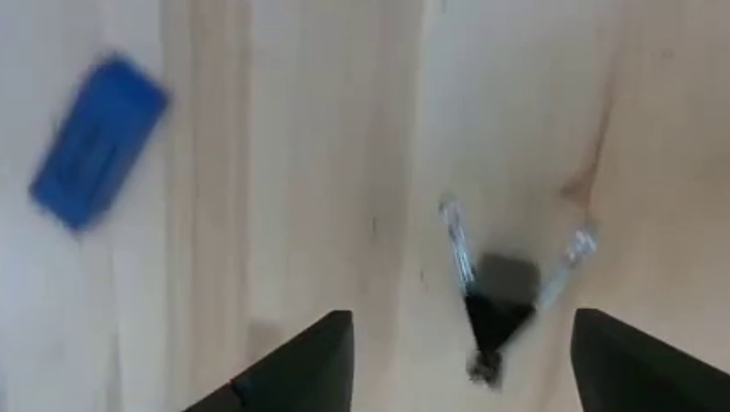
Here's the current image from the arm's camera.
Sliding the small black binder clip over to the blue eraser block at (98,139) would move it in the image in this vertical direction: up.
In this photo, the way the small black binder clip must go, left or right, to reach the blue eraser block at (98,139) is left.
